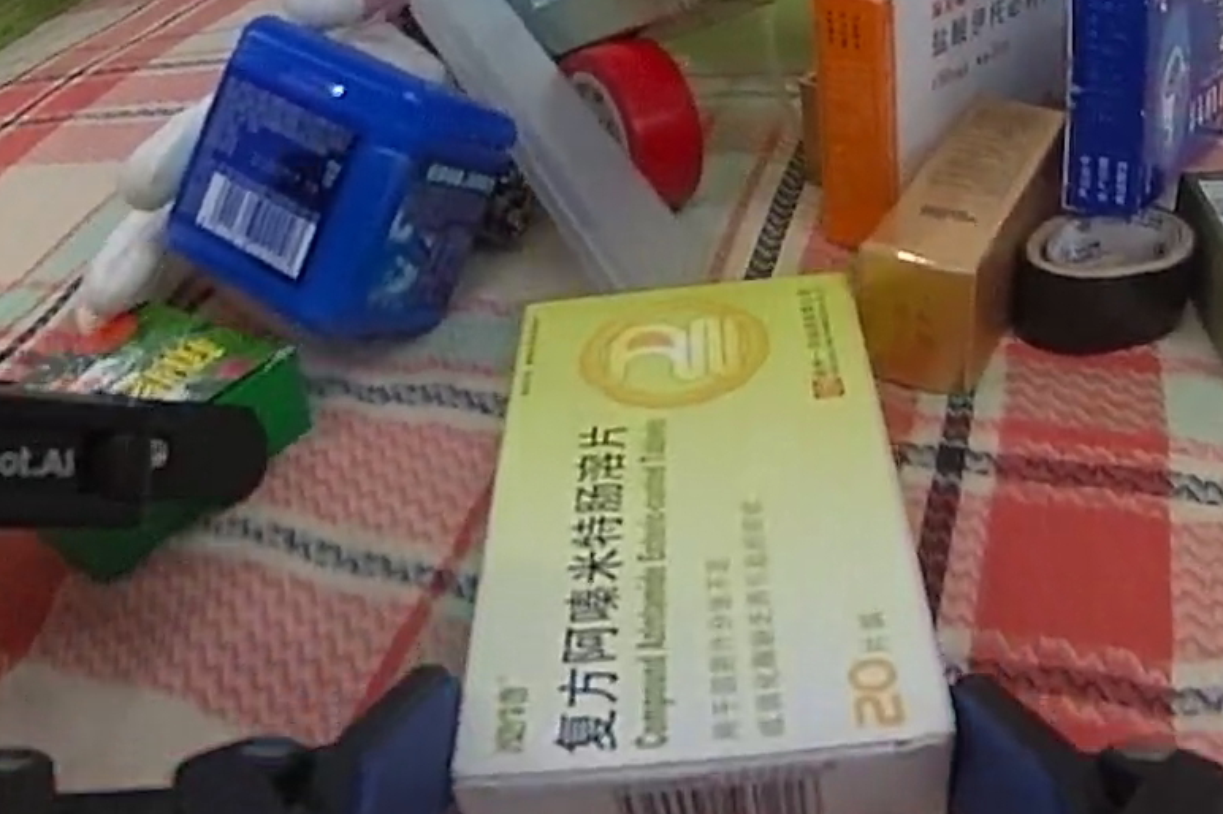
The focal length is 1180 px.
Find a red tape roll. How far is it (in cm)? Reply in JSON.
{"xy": [637, 92], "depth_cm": 28.4}
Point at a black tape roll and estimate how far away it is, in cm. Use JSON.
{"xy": [1095, 285], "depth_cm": 23.5}
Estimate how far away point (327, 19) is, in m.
0.257
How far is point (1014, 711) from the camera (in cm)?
12.4
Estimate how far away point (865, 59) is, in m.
0.250
